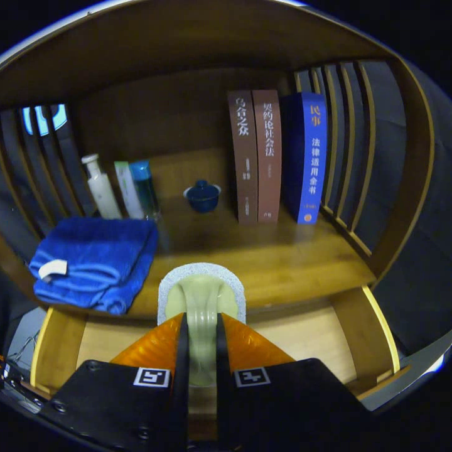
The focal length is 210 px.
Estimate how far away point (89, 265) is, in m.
0.251
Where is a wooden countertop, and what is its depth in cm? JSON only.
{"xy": [294, 263], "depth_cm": 29.1}
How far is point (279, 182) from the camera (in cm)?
33.5
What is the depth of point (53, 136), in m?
0.328
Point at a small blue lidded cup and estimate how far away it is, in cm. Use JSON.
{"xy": [203, 195], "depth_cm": 41.3}
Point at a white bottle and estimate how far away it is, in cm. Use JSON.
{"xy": [100, 188], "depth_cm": 39.8}
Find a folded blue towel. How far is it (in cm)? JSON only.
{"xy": [92, 260], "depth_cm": 25.7}
